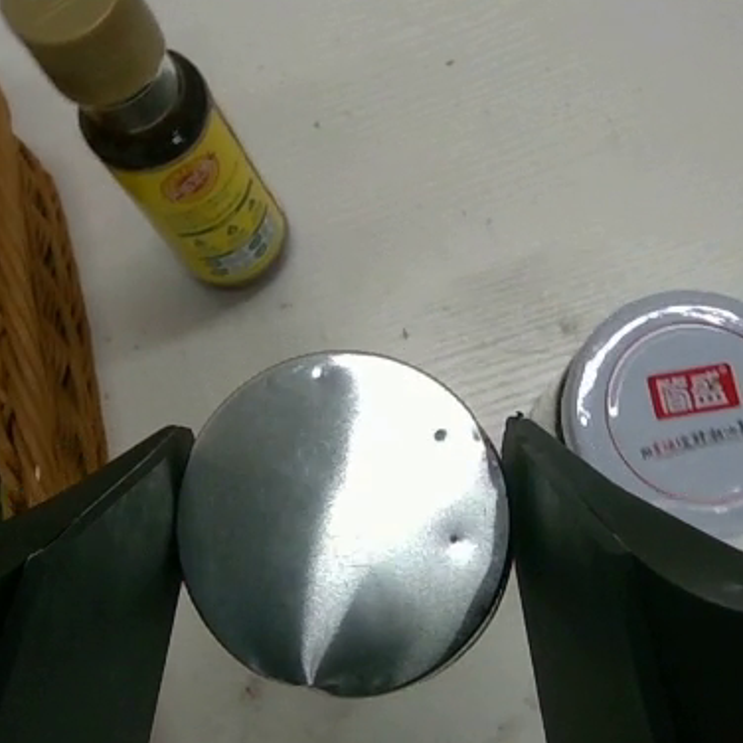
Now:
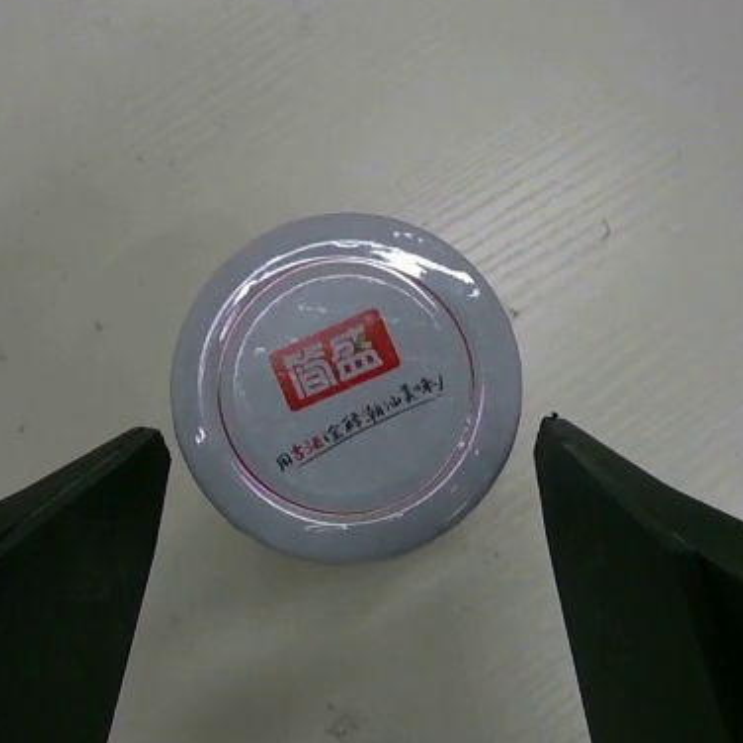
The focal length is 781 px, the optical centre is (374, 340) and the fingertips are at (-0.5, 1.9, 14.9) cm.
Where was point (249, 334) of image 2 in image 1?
[635, 360]
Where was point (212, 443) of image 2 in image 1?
[594, 427]
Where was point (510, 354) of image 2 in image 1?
out of view
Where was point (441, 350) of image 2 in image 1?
out of view
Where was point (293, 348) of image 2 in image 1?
[664, 376]
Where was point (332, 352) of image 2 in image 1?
[692, 385]
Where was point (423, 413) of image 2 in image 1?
out of view
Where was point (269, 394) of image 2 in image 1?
[643, 404]
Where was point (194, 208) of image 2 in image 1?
[499, 260]
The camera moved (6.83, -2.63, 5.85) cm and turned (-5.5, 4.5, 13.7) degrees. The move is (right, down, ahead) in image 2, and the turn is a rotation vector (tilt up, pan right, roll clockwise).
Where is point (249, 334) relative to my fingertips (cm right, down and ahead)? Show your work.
Match in image 1: (635, 360)
Lens distortion: small
Corrected for the turn = (635, 360) rotated by (5.5, -4.5, -13.7) degrees = (559, 232)
Shift in x = 559 − 249 = 310 px
Pixels from centre = 559 − 374 = 185 px
Depth = (focal length × move right − pixels from centre × move ahead) / shift = (781 × 6.83 − 185 × 5.85) / 310 = (5334.23 − 1082.25) / 310 = 4251.98 / 310 = 13.7 cm
Right of the camera = (x − centre x) × depth / focal length = (249 − 374) × 13.7 / 781 = -2.2 cm
Down from the camera = (y − centre y) × depth / focal length = (334 − 340) × 13.7 / 781 = -0.1 cm
From the fingertips = (right, down, depth) − fingertips = (-2.2, -0.1, 13.7) − (-0.5, 1.9, 14.9) = (-1.7, -2.0, -1.2) cm
Between the fingers? no
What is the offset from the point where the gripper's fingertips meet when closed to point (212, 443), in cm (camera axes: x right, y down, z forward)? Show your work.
Match in image 1: (594, 427)
Lens distortion: small
Corrected for the turn = (594, 427) rotated by (5.5, -4.5, -13.7) degrees = (534, 305)
Shift in x = 534 − 212 = 322 px
Pixels from centre = 534 − 374 = 160 px
Depth = (focal length × move right − pixels from centre × move ahead) / shift = (781 × 6.83 − 160 × 5.85) / 322 = (5334.23 − 936) / 322 = 4398.23 / 322 = 13.7 cm
Right of the camera = (x − centre x) × depth / focal length = (212 − 374) × 13.7 / 781 = -2.8 cm
Down from the camera = (y − centre y) × depth / focal length = (443 − 340) × 13.7 / 781 = 1.8 cm
From the fingertips = (right, down, depth) − fingertips = (-2.8, 1.8, 13.7) − (-0.5, 1.9, 14.9) = (-2.3, -0.1, -1.2) cm
Between the fingers? maybe
